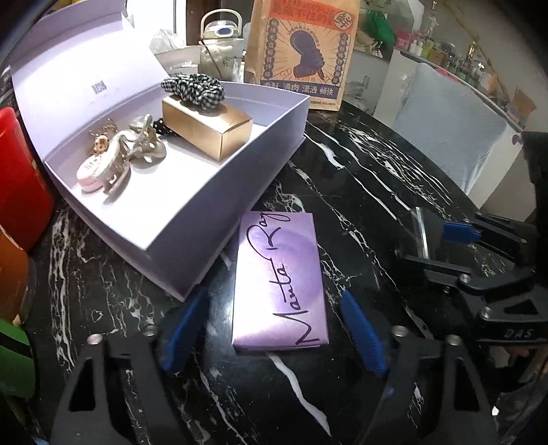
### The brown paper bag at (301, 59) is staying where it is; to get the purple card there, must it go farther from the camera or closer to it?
farther

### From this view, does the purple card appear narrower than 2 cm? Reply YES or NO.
NO

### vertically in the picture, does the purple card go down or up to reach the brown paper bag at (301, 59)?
up

